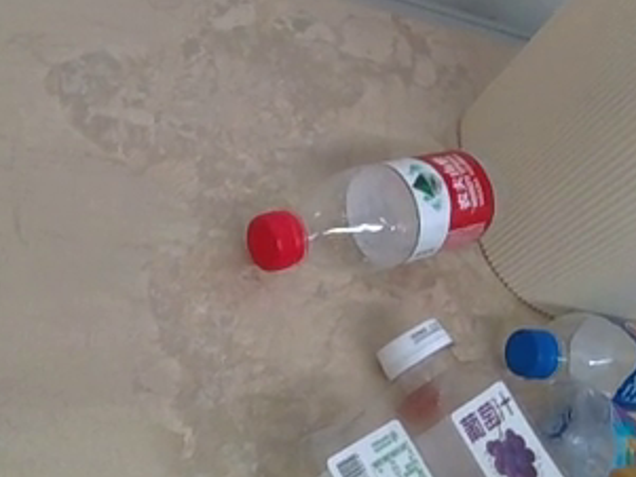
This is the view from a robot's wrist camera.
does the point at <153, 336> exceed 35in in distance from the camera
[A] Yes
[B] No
[B] No
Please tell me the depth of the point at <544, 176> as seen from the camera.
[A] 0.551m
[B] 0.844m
[A] 0.551m
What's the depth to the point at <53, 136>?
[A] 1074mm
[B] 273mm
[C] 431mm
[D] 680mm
[C] 431mm
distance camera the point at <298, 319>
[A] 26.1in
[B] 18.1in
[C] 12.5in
[B] 18.1in
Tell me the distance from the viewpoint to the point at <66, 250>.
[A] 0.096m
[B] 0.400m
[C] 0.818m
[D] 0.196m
[B] 0.400m
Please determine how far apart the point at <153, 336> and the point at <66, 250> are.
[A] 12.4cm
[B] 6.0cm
[B] 6.0cm
